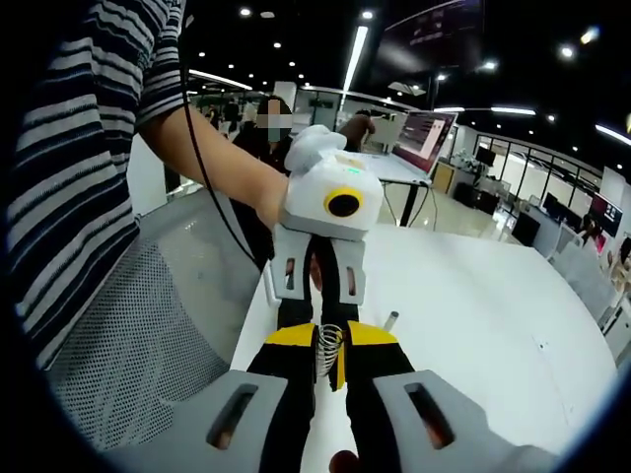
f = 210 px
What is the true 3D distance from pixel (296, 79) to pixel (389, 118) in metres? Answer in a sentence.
The distance from pixel (296, 79) to pixel (389, 118) is 2.91 metres.

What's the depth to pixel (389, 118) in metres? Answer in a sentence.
Pixel (389, 118) has a depth from the camera of 4.95 metres.

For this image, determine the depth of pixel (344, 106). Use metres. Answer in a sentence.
The scene depth at pixel (344, 106) is 5.13 metres.

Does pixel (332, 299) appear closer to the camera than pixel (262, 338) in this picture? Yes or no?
yes

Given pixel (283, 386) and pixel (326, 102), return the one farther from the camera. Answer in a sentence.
Checking pixel (283, 386) against pixel (326, 102), the farther from the camera turns out to be pixel (326, 102).

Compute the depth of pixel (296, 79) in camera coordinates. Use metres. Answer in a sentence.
Pixel (296, 79) sits 4.76 metres from the camera.

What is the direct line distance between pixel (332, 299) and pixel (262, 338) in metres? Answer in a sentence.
Pixel (262, 338) lies at a distance from pixel (332, 299) of about 0.15 metres.

